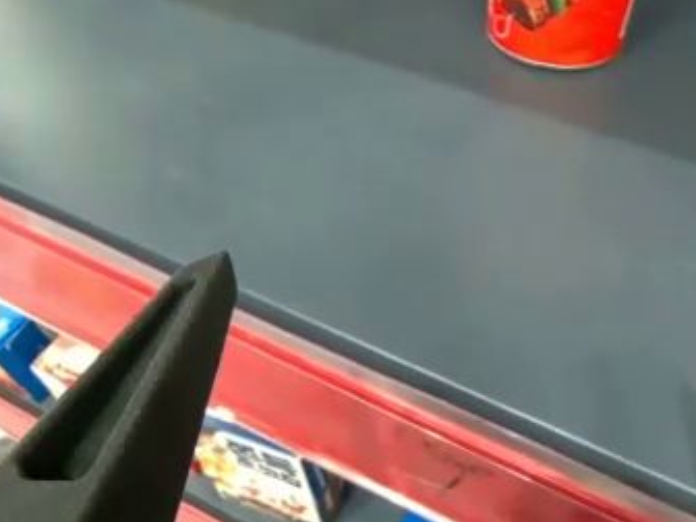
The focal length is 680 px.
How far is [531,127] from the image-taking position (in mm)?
302

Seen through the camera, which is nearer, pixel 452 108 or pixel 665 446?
pixel 665 446

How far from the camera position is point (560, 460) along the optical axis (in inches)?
8.27

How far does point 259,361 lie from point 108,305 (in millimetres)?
63

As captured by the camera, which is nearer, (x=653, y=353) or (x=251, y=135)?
(x=653, y=353)

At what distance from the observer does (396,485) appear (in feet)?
0.767

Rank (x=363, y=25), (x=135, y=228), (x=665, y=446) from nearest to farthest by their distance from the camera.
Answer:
1. (x=665, y=446)
2. (x=135, y=228)
3. (x=363, y=25)

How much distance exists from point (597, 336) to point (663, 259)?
0.050 m

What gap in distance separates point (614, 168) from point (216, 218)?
169 millimetres

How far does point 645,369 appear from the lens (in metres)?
0.228

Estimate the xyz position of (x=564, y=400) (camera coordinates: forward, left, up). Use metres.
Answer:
(0.222, -0.074, -0.048)

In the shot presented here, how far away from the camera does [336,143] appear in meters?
0.292

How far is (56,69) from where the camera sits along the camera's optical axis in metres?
0.322

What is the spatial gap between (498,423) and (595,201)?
0.112 meters

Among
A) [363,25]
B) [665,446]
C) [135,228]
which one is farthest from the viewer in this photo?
[363,25]

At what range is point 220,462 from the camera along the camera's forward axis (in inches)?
20.99

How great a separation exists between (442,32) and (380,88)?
5.7cm

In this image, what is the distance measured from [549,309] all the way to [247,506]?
412 mm

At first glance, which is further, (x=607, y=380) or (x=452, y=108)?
(x=452, y=108)

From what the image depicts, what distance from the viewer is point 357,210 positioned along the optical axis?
271 mm

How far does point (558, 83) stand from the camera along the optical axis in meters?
0.322

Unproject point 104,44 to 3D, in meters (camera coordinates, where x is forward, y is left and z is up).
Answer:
(0.332, 0.108, 0.098)

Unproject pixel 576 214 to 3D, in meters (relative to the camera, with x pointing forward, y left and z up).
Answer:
(0.272, -0.095, 0.020)
